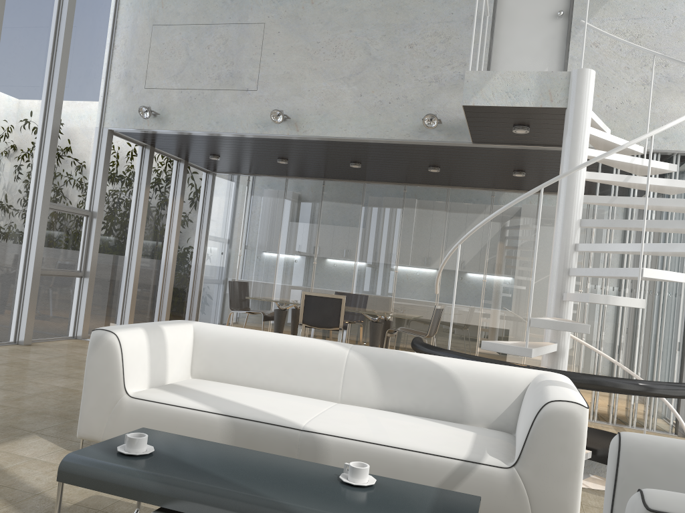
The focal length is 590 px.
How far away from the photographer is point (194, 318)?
1007 centimetres

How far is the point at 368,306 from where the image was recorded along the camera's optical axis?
926 cm

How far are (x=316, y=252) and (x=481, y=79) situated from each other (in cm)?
500

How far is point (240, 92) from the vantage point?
7.04 metres

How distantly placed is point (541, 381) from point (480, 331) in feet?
18.8

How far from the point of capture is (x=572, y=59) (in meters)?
6.03

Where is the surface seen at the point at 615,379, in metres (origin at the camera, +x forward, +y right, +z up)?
(3.63, 1.67, -0.75)

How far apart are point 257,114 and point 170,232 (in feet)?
10.3

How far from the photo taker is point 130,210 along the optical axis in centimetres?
829

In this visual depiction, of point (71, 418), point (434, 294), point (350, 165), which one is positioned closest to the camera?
point (71, 418)

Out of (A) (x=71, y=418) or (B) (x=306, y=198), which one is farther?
(B) (x=306, y=198)

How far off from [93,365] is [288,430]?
1.17m

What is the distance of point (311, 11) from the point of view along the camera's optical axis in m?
6.86

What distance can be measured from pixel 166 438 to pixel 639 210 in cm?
538

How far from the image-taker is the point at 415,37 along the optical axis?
6.50 metres

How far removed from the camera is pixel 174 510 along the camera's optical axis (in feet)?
6.56

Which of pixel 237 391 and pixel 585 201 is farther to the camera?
pixel 585 201

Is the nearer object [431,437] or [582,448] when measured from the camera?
[582,448]

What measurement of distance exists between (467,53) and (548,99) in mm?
1744

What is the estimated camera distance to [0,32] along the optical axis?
19.3 ft

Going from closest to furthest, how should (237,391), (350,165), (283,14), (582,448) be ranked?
(582,448)
(237,391)
(283,14)
(350,165)

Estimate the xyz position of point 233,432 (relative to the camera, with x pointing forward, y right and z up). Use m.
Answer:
(2.99, -0.55, -0.89)

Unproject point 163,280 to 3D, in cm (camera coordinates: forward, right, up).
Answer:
(923, -278, -37)
